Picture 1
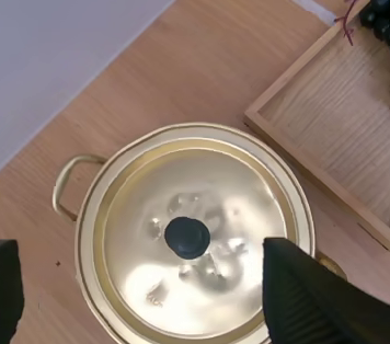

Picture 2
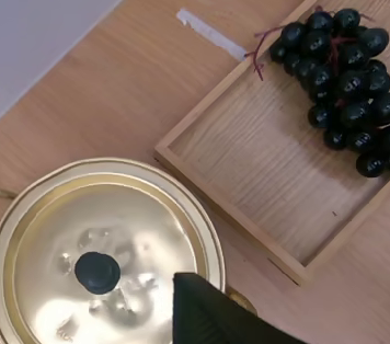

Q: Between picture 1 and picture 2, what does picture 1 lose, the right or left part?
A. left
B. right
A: B
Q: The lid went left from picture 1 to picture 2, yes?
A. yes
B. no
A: A
